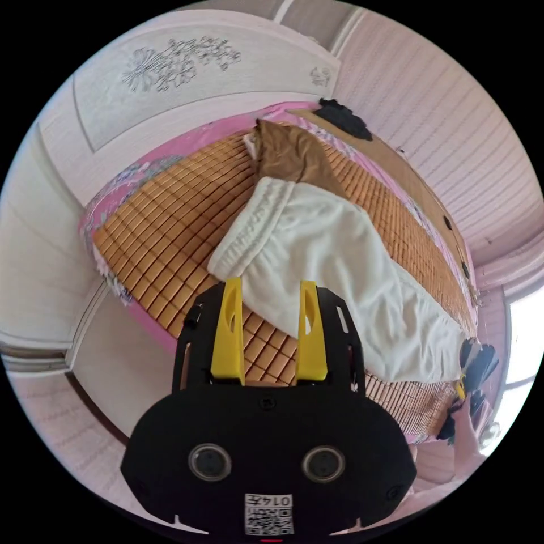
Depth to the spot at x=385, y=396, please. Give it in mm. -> It's about 262 millimetres away.
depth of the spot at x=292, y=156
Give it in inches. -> Looks like 13.8 inches.
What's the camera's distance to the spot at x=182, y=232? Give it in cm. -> 26.5 centimetres or so.
